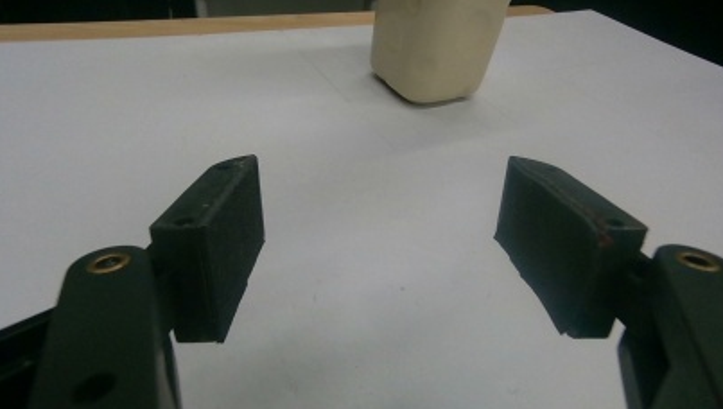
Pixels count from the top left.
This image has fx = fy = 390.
Operator: Not the pixel distance, the real one: how far is the point at (x=194, y=302) from the point at (x=395, y=375), in millimeters? No need to be exact. Digits only.
Robot: 100
Operator: Order the point at (x=395, y=375) and the point at (x=58, y=185) by distance to the camera: which is closest?
Robot: point at (x=395, y=375)
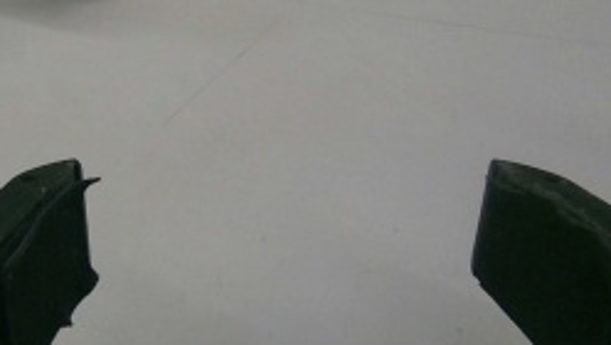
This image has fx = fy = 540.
Operator: Not the pixel distance, the real one: how far is the point at (x=168, y=215) from the point at (x=383, y=210), in millimeters? No need to be exact. Digits only.
Robot: 78
